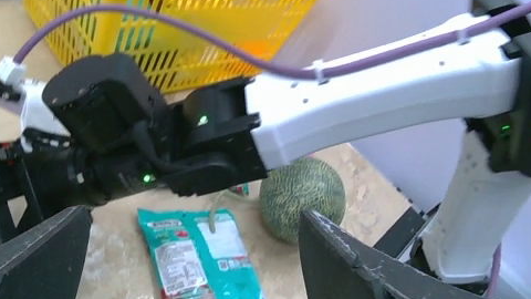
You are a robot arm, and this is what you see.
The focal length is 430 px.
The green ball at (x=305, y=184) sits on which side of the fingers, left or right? Right
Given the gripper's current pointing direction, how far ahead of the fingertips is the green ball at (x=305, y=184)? Roughly 0.245 m
